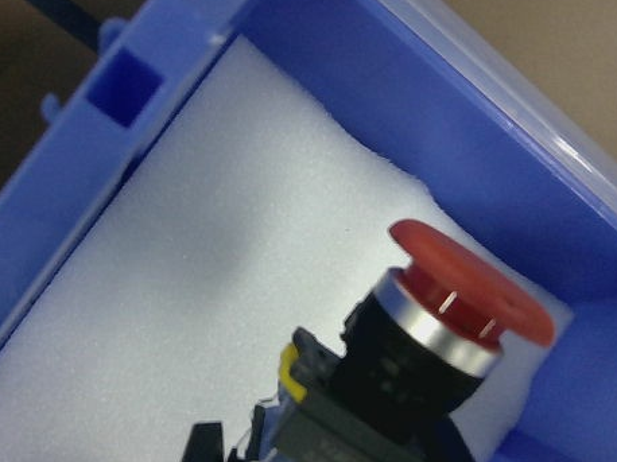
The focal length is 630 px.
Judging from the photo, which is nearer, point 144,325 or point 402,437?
point 402,437

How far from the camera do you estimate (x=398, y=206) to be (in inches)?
9.24

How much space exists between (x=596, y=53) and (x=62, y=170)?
27.4 cm

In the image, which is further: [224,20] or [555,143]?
[555,143]

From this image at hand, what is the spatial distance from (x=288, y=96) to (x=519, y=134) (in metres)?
0.078

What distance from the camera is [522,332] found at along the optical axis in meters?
0.142

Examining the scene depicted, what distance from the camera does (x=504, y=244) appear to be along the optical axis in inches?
9.85

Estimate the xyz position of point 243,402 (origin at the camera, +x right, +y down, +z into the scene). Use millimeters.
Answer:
(-23, 60, 217)

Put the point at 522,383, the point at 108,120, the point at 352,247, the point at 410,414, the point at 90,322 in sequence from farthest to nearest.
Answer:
the point at 522,383, the point at 352,247, the point at 90,322, the point at 410,414, the point at 108,120

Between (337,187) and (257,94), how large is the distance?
4.4 centimetres

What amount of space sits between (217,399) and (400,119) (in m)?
0.116

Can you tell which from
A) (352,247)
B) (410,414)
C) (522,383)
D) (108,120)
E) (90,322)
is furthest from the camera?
(522,383)

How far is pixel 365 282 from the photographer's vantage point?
23.1 centimetres

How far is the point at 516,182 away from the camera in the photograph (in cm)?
22.2

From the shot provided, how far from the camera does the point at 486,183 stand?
228 mm

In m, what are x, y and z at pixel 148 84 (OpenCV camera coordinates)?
(-0.025, -0.023, 0.098)

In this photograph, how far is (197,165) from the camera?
0.694ft

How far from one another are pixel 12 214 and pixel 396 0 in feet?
0.460

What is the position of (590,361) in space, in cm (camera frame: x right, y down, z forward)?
(10.6, 4.9, 24.1)

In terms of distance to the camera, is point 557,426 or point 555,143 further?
point 557,426

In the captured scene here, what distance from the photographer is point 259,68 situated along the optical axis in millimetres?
219

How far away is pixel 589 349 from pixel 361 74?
5.36 inches

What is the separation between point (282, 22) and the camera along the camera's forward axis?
20.6 cm
